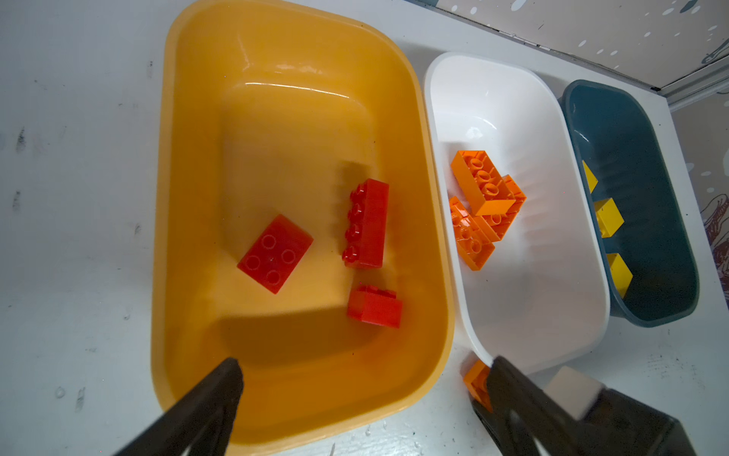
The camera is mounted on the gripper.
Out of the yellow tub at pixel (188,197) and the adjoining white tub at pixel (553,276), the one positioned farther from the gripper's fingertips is the adjoining white tub.
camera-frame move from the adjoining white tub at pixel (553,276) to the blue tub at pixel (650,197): 16 cm right, 8 cm up and 5 cm forward
